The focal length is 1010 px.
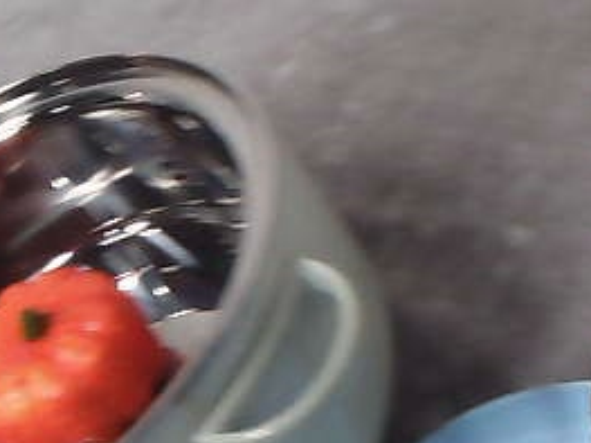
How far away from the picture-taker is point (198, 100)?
403 mm

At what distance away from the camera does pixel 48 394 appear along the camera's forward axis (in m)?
0.38

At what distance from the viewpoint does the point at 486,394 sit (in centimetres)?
41.8

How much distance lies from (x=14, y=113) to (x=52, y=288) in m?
0.09

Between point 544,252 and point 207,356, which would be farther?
point 544,252

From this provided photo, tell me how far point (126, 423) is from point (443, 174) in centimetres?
20.3

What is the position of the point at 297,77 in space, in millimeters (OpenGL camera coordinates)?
(1, 86, -602)

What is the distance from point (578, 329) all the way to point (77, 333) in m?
0.20

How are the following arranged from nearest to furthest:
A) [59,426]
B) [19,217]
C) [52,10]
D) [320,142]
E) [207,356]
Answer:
[207,356], [59,426], [19,217], [320,142], [52,10]

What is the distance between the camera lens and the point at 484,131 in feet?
1.67

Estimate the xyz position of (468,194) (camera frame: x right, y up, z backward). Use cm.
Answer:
(8.3, 1.3, -48.8)

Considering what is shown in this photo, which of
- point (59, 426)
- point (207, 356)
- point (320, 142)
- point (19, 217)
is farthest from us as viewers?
point (320, 142)

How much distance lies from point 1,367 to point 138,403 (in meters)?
0.05

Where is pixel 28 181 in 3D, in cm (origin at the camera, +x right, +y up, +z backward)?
(-12.4, 1.9, -46.6)

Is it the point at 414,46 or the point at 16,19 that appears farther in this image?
the point at 16,19

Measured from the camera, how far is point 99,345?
390 millimetres

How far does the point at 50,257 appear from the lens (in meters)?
0.49

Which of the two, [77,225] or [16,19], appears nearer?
[77,225]

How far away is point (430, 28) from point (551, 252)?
185 mm

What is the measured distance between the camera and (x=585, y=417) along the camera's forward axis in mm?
377

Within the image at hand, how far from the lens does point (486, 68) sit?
1.763 ft

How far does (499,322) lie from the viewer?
43.6 cm

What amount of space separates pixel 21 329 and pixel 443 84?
26.7cm
